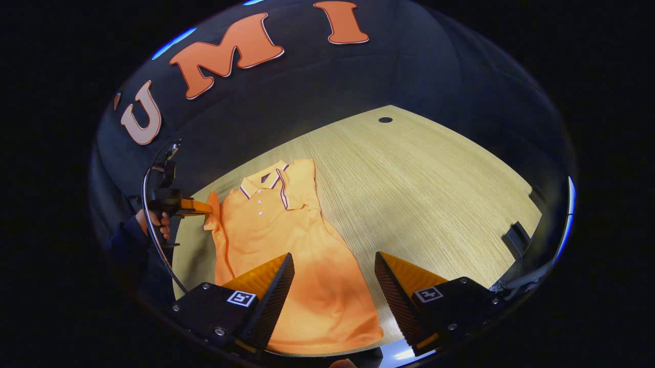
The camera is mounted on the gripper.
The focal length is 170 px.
pixel column 359, row 162 depth from viewpoint = 15.6 inches.
camera depth of pixel column 443, row 216 = 9.0 inches.
pixel column 239, row 113 observed depth = 17.3 inches.
depth excess of pixel column 277, row 142 over pixel column 362, row 178 = 9.4 inches.
